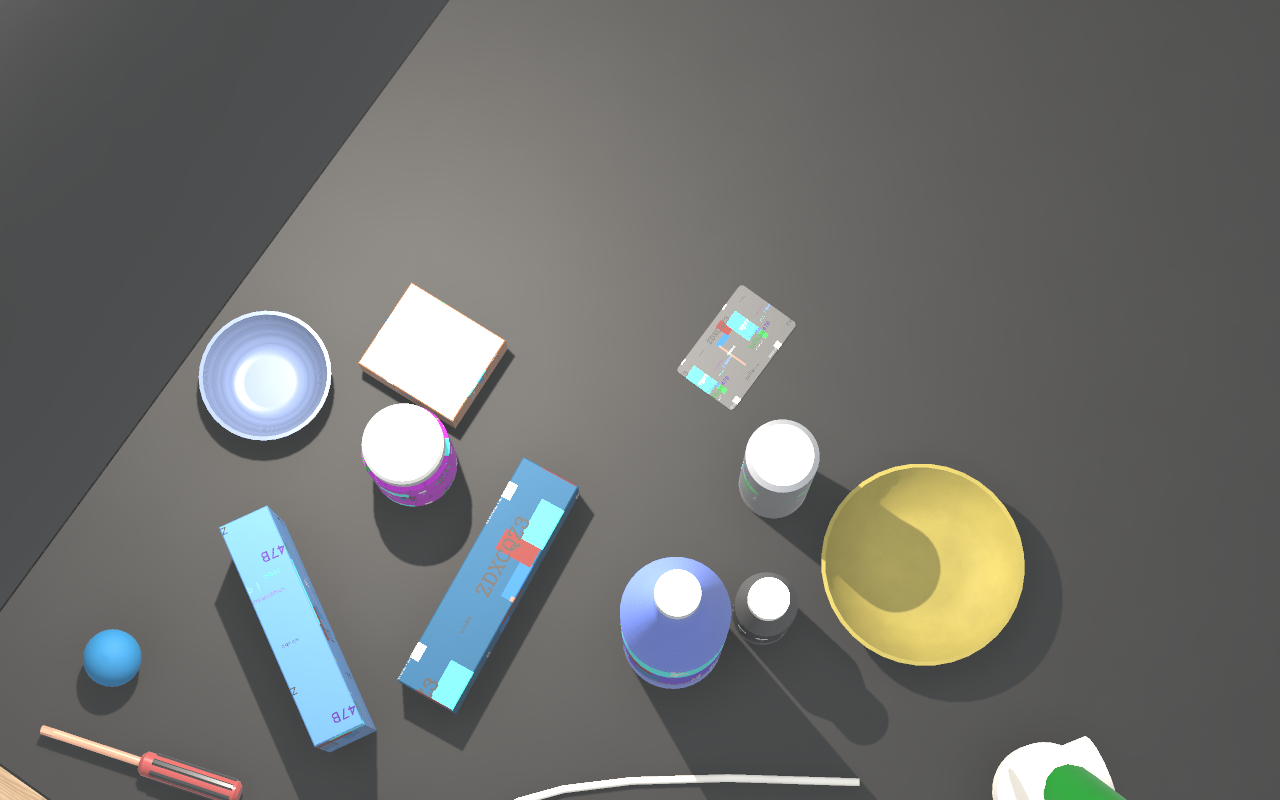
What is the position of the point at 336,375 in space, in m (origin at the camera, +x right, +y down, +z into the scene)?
(-0.235, -0.019, 1.824)

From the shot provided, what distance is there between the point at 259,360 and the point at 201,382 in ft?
0.17

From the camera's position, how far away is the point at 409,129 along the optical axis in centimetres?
186.2

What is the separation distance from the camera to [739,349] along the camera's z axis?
5.990 feet

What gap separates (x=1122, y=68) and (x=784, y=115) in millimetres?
272

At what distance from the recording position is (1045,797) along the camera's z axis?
1628 millimetres

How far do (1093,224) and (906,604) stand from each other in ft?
1.10

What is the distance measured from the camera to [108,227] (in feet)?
6.39

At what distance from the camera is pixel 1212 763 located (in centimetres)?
176.4

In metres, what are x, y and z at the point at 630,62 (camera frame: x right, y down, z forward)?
(-0.008, -0.268, 1.872)

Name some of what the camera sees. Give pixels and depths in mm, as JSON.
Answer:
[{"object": "box", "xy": [297, 629], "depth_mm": 1700}, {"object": "bottle", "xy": [764, 608], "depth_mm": 1675}]

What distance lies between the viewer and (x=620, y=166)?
6.088 ft

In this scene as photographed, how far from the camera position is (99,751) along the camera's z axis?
1.75 meters

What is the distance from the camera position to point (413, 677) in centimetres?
174.0

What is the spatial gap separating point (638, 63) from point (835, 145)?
170 millimetres

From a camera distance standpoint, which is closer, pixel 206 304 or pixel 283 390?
pixel 283 390

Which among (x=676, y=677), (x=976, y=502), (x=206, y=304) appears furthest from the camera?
(x=206, y=304)

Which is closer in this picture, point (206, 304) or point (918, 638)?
point (918, 638)
